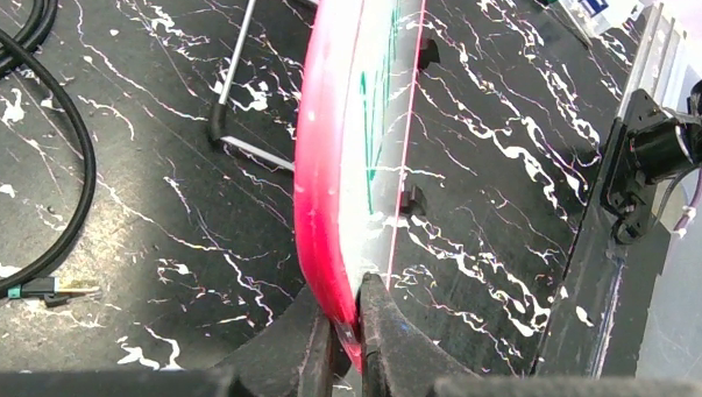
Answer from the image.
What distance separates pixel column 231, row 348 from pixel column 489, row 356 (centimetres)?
22 centimetres

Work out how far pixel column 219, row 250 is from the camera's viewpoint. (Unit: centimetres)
32 centimetres

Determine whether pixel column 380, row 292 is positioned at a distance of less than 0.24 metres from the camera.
yes

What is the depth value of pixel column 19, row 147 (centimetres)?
28 centimetres

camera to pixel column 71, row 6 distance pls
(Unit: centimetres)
32 centimetres

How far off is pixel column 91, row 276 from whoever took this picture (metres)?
0.28 metres

